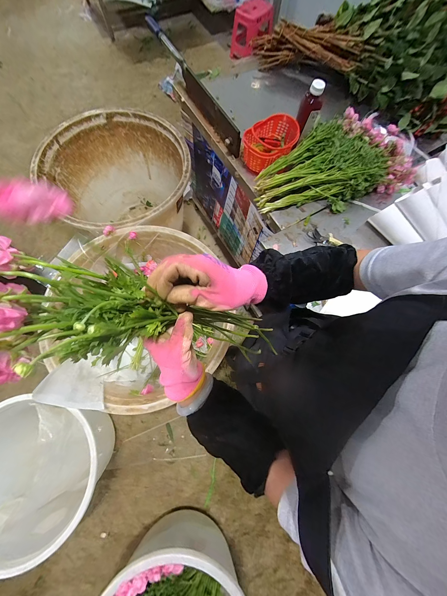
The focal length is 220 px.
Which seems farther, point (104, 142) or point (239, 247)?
point (104, 142)

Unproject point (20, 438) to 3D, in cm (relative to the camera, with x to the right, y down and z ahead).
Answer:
(-105.2, 72.6, 112.6)

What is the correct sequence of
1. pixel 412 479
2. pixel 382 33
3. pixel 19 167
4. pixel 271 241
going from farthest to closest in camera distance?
pixel 19 167
pixel 382 33
pixel 271 241
pixel 412 479

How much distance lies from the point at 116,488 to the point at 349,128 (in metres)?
1.973

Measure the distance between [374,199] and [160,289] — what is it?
94.1 cm

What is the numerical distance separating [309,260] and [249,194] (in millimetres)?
616

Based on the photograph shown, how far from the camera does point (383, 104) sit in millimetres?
916

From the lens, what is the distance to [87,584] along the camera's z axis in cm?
103.6

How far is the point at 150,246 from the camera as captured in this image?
41.13 inches

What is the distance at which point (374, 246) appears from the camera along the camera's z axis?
75.2cm

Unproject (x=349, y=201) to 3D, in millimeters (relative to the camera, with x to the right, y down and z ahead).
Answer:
(464, -354, 800)

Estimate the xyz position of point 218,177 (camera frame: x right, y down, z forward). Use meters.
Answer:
(-0.025, -0.616, 1.115)

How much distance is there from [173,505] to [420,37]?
225.8cm

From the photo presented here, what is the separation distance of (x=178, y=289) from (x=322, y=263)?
8.89 inches

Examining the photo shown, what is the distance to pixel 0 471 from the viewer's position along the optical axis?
0.989m

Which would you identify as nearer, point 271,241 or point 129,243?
point 271,241

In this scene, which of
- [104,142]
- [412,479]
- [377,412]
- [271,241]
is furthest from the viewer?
[104,142]

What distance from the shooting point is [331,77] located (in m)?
0.951

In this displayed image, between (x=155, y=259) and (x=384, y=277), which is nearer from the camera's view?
(x=384, y=277)

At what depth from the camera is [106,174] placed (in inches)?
56.97

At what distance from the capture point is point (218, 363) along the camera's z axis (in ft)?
2.655

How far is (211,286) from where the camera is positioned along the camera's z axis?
0.248 metres

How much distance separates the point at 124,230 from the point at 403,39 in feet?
4.241
